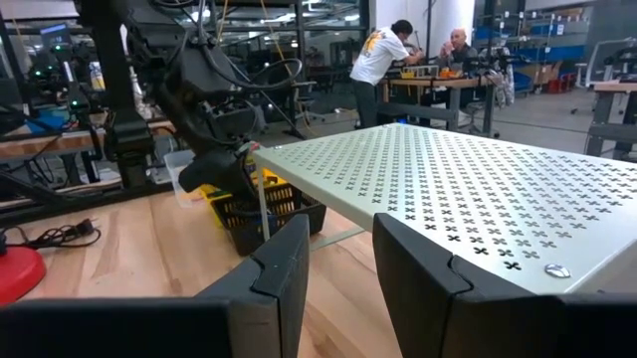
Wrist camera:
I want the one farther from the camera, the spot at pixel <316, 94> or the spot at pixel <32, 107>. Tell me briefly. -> The spot at pixel <316, 94>.
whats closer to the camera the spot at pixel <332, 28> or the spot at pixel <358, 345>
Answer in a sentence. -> The spot at pixel <358, 345> is nearer.
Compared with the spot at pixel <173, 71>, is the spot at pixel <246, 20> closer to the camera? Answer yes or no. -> no
